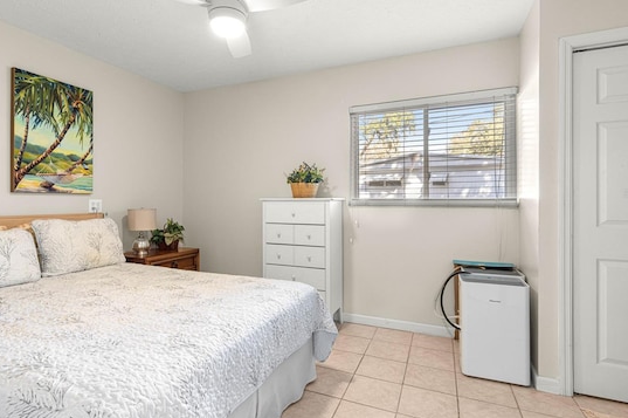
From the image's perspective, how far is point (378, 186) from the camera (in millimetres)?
3388

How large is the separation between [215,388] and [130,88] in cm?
328

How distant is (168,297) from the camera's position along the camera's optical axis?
1.84 metres

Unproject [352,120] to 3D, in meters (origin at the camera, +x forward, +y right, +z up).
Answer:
(3.45, 0.37, 0.88)

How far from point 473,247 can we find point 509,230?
0.31 m

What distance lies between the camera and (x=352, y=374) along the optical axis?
2.51 m

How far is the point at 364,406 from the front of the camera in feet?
6.94

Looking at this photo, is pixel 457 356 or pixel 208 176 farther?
pixel 208 176

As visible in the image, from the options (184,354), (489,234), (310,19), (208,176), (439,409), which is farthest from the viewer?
(208,176)

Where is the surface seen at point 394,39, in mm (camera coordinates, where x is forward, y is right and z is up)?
(2901, 661, 1409)

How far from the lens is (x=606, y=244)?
222 cm

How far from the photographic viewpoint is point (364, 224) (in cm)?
343

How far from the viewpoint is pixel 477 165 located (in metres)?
3.06

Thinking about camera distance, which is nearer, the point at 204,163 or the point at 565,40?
the point at 565,40

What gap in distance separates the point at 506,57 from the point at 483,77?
220 mm

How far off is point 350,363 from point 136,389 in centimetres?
193

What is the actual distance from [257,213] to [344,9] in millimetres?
2220

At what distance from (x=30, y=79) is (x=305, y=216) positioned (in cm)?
246

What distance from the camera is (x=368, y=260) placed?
343cm

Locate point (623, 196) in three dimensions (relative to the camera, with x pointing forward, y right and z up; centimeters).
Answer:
(218, 180, 8)

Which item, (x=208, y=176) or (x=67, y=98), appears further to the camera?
(x=208, y=176)

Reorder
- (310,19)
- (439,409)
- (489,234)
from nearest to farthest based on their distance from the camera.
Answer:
1. (439,409)
2. (310,19)
3. (489,234)

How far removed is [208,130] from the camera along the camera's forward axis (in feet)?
13.4
